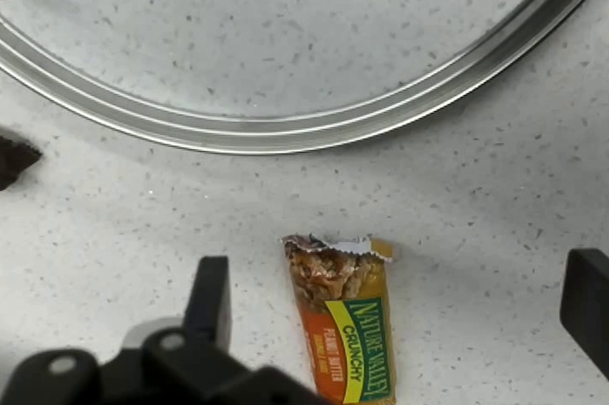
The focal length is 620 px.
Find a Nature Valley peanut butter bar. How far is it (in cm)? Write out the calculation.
Location: (337, 268)
Edge pixels: (302, 325), (389, 323)
Span in pixels = √((389 − 302)² + (325 − 323)²) = 87 px
Physical span ≈ 4.0 cm
Depth = focal length × physical span / span in pixels = 620 × 4.0 / 87 = 28.5 cm
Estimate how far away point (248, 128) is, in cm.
25.5
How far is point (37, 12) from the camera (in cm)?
24.0
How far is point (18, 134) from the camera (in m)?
0.273
